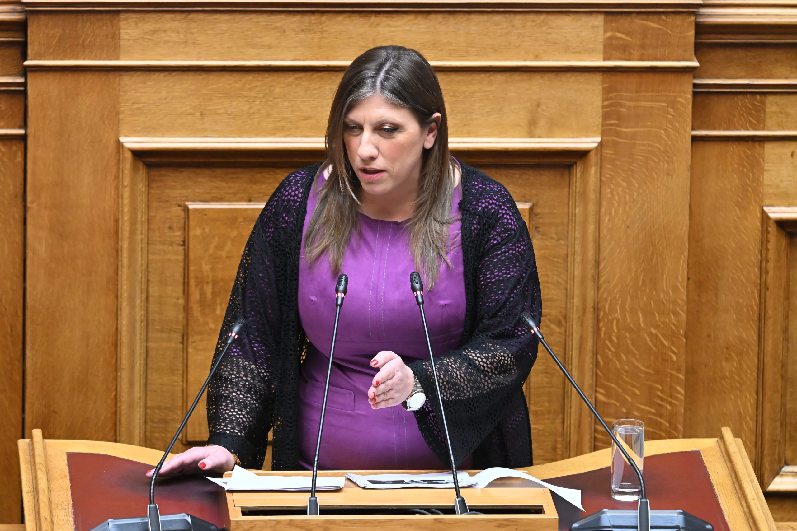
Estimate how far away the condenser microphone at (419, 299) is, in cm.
1380.0
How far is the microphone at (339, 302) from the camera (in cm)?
1380.0
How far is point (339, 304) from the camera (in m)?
13.769
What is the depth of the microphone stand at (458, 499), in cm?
1380.0
